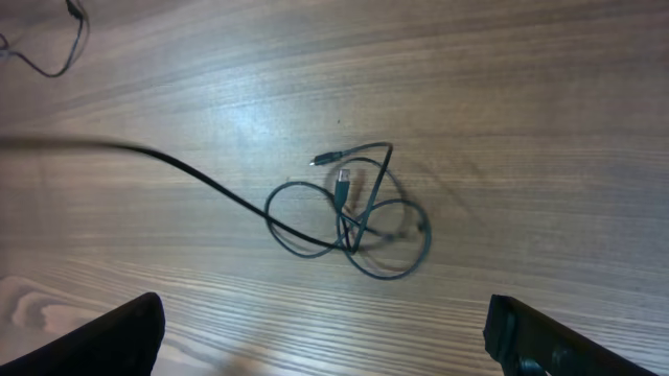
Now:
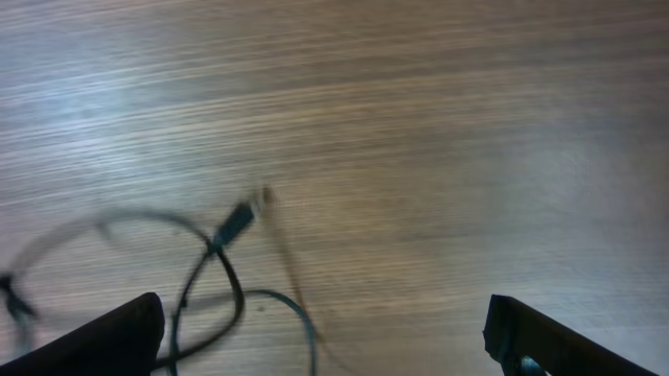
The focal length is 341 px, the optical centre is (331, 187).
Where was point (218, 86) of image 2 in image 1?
[376, 37]
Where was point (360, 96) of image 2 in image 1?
[458, 42]
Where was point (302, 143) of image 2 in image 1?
[419, 70]
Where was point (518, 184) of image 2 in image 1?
[565, 101]
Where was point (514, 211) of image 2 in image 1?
[561, 120]
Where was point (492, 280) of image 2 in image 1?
[541, 170]
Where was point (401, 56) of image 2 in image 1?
[487, 17]
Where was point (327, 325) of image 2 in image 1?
[420, 190]
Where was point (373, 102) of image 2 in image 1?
[466, 46]
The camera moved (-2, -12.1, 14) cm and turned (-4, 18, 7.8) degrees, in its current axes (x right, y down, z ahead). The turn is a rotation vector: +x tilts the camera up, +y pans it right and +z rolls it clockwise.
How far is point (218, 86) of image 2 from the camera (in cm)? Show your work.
Match in image 1: (376, 37)
Lens distortion: small
Without the rotation = (376, 37) rotated by (4, -18, -7.8) degrees = (244, 7)
Parallax in y = 7 - 86 = -79 px
Pixels from centre = 7 - 187 = -180 px
Depth = (focal length * move down - pixels from centre * move ahead) / parallax = (341 * (-12.1) - (-180) * 14) / (-79) = (-4126.1 - (-2520)) / (-79) = -1606.1 / (-79) = 20.3 cm
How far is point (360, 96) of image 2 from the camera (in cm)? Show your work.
Match in image 1: (458, 42)
Lens distortion: small
Without the rotation = (458, 42) rotated by (4, -18, -7.8) degrees = (326, 13)
Parallax in y = 13 - 96 = -83 px
Pixels from centre = 13 - 187 = -174 px
Depth = (focal length * move down - pixels from centre * move ahead) / parallax = (341 * (-12.1) - (-174) * 14) / (-83) = (-4126.1 - (-2436)) / (-83) = -1690.1 / (-83) = 20.4 cm
